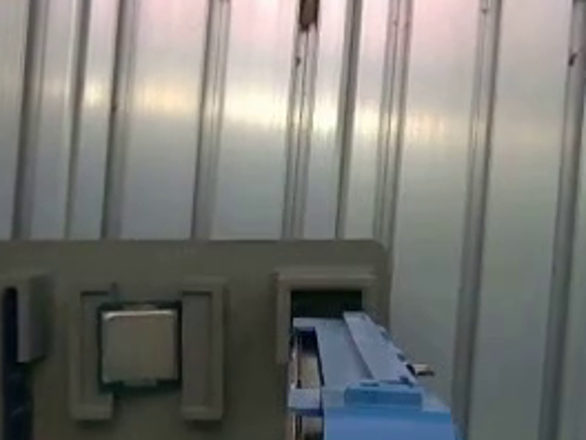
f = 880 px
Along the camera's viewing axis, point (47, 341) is 0.381 m out.
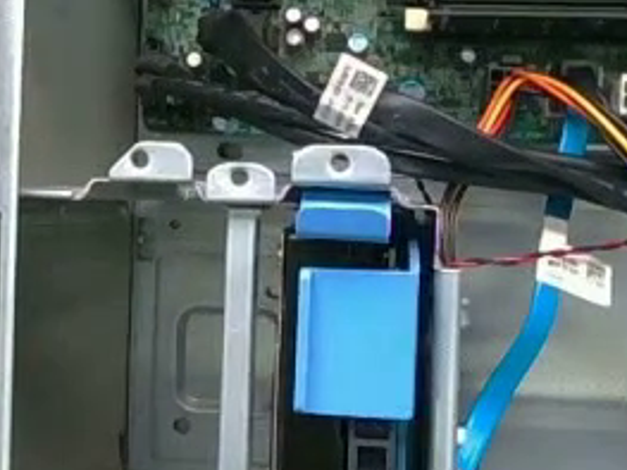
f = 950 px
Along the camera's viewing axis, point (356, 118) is 0.240 m out.
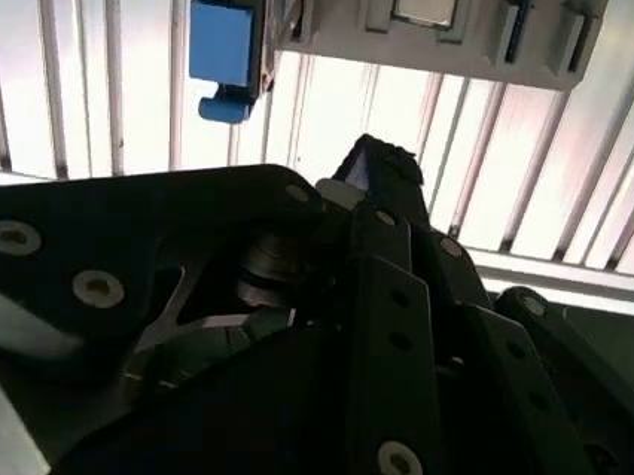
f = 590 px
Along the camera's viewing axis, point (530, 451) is 0.074 m out.
